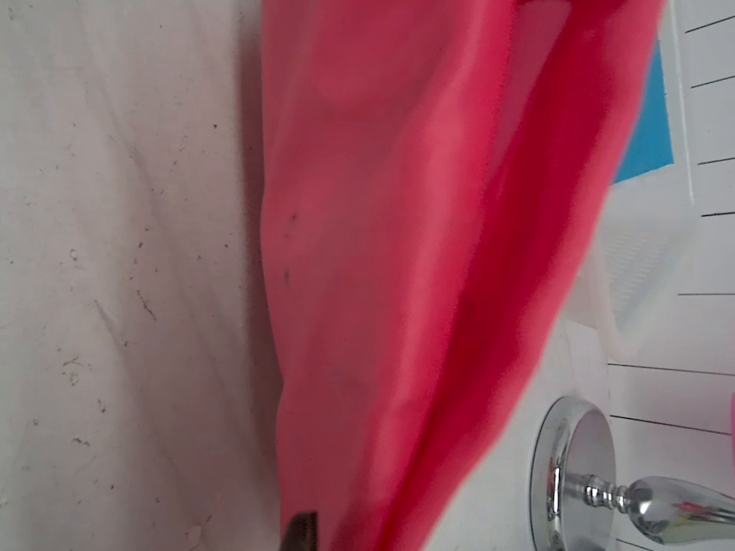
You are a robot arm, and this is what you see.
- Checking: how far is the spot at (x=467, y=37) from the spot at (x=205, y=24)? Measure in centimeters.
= 17.3
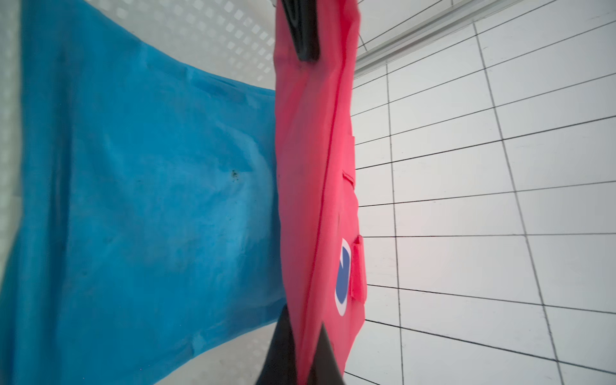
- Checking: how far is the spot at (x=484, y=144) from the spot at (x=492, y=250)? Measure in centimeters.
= 15.6
